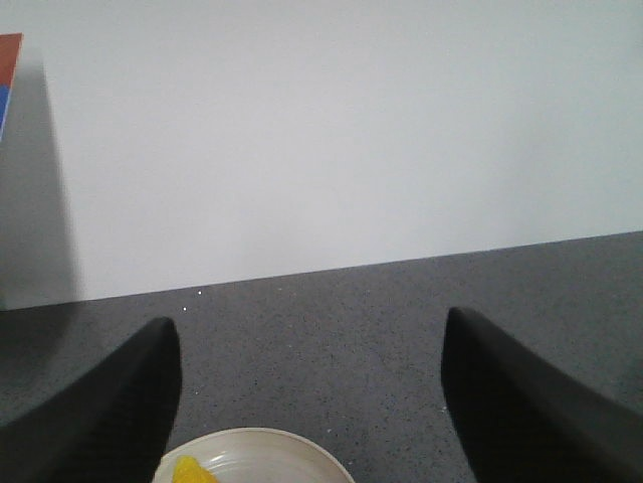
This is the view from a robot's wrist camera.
TCP correction for the white plate: left by 4.6cm and down by 24.2cm
forward TCP travel left to the white plate: 19.6cm
